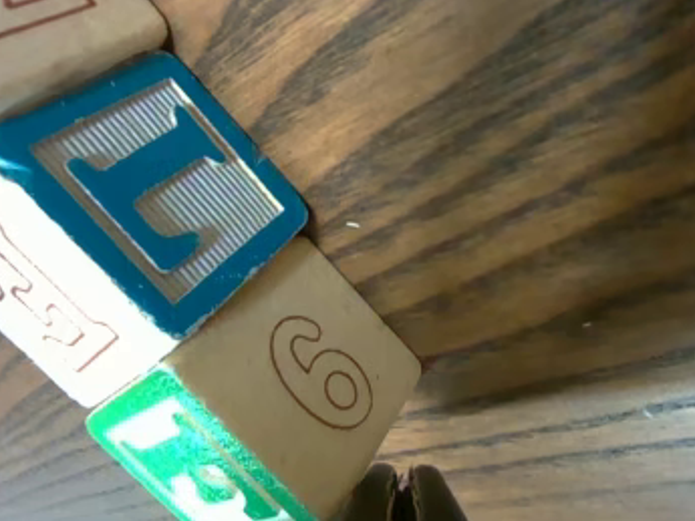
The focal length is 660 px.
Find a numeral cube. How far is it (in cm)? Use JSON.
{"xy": [125, 210], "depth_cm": 7.4}
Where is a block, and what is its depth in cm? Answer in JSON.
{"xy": [246, 433], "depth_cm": 7.8}
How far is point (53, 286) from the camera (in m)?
0.075
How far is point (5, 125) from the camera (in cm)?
6.8
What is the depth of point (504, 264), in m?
0.085
